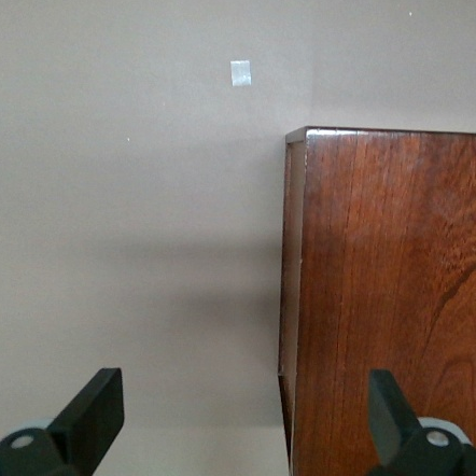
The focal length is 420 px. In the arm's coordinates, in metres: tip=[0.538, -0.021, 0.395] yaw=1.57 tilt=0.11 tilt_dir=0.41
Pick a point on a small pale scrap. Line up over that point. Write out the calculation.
Small pale scrap: at (241, 78)
Where the gripper would land: (251, 211)
Error right in the picture ≈ -0.008 m
Error up in the picture ≈ 0.172 m
Picture right, in the arm's axes = (cos(yaw), sin(yaw)) = (cos(1.57), sin(1.57)) = (0.001, 1.000)
Picture up, in the arm's axes = (-sin(yaw), cos(yaw)) = (-1.000, 0.001)
Move = error right × picture right + error up × picture up = -0.008 × (0.001, 1.000) + 0.172 × (-1.000, 0.001) = (-0.172, -0.008) m
Target = tip + move = (0.538, -0.021) + (-0.172, -0.008) = (0.366, -0.029) m
Length of the move = √((-0.172)² + (-0.008)²) = 0.172 m
Lined up before moving (within 0.02 m)? 0.172 ≥ 0.02, so no
